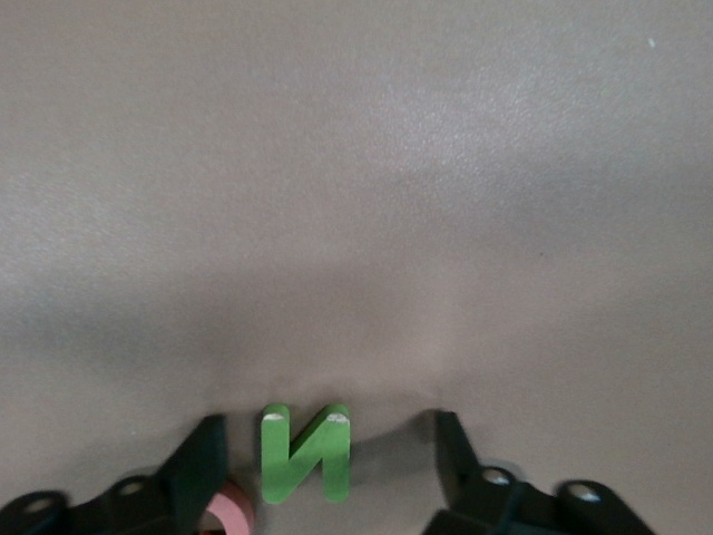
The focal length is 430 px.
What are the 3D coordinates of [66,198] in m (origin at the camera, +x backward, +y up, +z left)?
(-0.138, 0.023, 0.095)

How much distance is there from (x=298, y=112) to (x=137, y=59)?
53 mm

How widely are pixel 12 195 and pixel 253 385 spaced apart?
0.324 ft

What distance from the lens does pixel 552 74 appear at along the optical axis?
0.143 metres

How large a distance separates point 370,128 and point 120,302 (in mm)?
101

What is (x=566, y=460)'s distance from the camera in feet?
0.521

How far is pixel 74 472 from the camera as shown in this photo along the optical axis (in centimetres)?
14.8

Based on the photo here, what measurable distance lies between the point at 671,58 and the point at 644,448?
5.50 inches

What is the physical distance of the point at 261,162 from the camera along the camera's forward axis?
0.462 feet

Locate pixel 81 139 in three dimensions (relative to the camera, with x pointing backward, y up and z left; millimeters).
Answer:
(-137, 41, 89)

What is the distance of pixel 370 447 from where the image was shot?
0.504 feet

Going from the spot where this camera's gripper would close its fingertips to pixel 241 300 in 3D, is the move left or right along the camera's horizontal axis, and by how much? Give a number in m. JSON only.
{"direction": "left", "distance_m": 0.029}

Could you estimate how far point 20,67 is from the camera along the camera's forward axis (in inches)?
5.24

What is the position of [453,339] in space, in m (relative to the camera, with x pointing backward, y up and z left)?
(-0.151, -0.025, -0.033)

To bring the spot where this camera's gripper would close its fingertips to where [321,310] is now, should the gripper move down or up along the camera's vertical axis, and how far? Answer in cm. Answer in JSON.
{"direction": "up", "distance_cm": 4.6}

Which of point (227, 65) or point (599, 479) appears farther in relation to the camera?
point (599, 479)

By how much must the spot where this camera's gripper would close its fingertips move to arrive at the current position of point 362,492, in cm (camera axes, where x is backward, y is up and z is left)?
(0.8, -2.1, -1.2)

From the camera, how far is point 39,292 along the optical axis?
141mm

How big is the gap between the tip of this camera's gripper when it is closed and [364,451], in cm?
1.7

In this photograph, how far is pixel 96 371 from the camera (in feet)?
0.475

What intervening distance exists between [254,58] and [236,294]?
77 millimetres

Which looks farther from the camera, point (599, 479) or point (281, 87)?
point (599, 479)

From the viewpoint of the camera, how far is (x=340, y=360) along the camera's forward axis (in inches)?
5.89

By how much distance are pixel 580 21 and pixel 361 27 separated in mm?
73
